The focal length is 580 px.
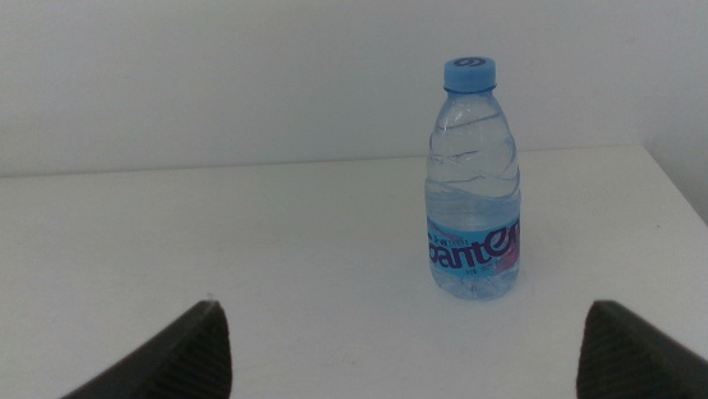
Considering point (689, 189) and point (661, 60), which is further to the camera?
point (689, 189)

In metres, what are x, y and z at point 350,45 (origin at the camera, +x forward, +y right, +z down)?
(0.583, -0.003, -0.156)

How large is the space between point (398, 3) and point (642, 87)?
259 millimetres

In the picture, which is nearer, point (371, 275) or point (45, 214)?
point (371, 275)

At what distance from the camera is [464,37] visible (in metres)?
0.569

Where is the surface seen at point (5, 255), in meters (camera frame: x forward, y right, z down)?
(0.528, -0.312, 0.050)

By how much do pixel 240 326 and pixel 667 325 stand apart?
0.277m

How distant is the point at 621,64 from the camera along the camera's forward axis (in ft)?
1.861

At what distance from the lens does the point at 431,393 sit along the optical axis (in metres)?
0.330

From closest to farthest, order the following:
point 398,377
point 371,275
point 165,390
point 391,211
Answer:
1. point 165,390
2. point 398,377
3. point 371,275
4. point 391,211

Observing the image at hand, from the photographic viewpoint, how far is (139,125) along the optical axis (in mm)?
647

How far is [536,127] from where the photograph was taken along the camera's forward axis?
0.606 meters

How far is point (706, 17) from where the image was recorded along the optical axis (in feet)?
1.767

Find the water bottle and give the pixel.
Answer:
[476, 191]

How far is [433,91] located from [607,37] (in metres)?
0.174

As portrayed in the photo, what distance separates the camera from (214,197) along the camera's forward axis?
1.945 ft

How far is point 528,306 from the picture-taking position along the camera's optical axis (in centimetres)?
38.9

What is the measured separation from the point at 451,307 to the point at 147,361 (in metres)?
0.324
